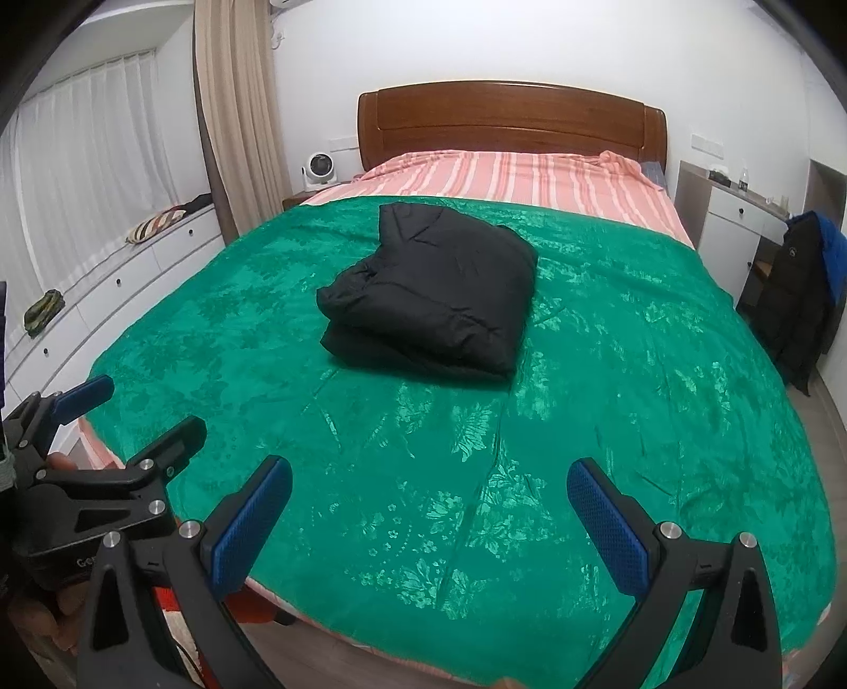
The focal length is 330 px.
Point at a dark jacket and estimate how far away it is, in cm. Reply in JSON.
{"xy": [439, 302], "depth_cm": 38.6}
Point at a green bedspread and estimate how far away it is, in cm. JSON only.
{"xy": [430, 537], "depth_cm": 26.5}
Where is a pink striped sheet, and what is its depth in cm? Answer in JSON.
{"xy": [607, 185], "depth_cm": 120.3}
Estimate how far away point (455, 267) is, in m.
0.42
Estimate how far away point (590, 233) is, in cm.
83.9
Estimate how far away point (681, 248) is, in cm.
80.2
